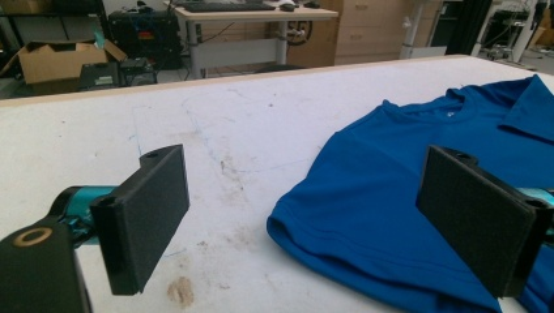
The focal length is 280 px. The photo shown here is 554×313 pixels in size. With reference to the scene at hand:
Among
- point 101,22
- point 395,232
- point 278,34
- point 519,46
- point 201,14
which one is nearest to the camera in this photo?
point 395,232

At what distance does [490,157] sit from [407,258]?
16.2cm

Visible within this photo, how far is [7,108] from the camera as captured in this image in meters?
0.29

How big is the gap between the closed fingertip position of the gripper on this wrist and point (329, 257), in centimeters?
6.5

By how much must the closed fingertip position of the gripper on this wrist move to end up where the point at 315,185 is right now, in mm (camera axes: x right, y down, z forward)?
(17, 13, 87)

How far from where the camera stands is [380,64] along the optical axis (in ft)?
1.67

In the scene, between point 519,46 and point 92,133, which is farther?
point 519,46

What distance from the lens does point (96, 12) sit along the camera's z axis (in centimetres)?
213.7

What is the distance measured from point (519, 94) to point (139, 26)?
262.7cm

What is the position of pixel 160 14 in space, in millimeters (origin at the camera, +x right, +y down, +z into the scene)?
(-994, -1204, 2391)

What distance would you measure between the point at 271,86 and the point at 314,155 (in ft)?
0.57

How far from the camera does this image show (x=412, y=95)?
1.247 ft

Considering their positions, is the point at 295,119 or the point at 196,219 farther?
the point at 295,119

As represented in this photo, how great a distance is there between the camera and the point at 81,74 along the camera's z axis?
1319 mm

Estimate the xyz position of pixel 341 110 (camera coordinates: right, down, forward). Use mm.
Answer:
(74, -54, 328)

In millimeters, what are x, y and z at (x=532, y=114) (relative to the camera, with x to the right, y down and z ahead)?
(303, -51, 335)

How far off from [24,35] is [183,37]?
3.833 feet

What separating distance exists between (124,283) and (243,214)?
0.380ft

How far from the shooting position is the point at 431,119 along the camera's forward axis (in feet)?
1.00

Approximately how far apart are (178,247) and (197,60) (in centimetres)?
176.1

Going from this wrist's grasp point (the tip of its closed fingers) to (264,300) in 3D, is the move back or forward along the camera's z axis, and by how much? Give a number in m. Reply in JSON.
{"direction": "forward", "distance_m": 0.022}

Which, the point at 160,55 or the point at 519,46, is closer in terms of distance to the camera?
the point at 160,55

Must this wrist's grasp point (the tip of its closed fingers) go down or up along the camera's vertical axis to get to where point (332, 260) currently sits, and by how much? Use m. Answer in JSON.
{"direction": "down", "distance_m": 0.049}

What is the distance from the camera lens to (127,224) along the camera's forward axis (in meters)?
0.07

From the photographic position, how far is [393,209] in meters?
0.19

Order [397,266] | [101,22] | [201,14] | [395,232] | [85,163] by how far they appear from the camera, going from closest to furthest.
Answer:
[397,266]
[395,232]
[85,163]
[201,14]
[101,22]

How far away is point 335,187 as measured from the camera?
200mm
